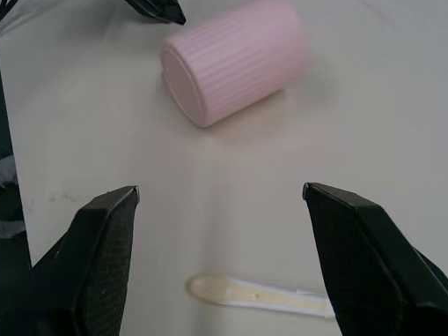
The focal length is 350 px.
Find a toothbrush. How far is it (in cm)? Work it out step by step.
Location: (215, 289)
Endpoints: (259, 308), (263, 284)
Apparent size = √((263 − 259)² + (308 − 284)²) = 24 px
Real size ≈ 1.4 cm
Depth = focal length × real size ÷ apparent size = 350 × 1.4 ÷ 24 = 20.4 cm
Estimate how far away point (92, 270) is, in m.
0.06
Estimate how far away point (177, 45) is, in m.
0.24
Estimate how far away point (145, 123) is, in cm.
28.5
